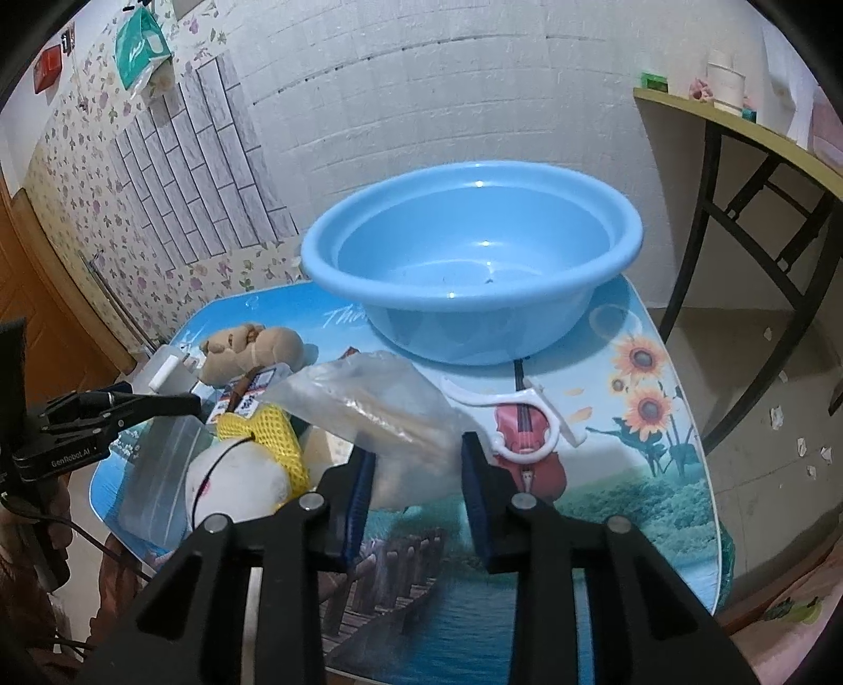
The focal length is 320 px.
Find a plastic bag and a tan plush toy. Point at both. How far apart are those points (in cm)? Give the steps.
Plastic bag: at (373, 400), depth: about 10.8 cm
Tan plush toy: at (232, 350), depth: about 24.1 cm
Offset across the image: about 14.2 cm
Depth offset = 24.1 - 10.8 = 13.3 cm
Straight-line distance = sqrt(offset across the image^2 + depth offset^2) = sqrt(14.2^2 + 13.3^2) = 19.5 cm
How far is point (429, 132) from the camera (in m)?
0.575
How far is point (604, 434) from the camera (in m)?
0.170
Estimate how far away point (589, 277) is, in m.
0.133
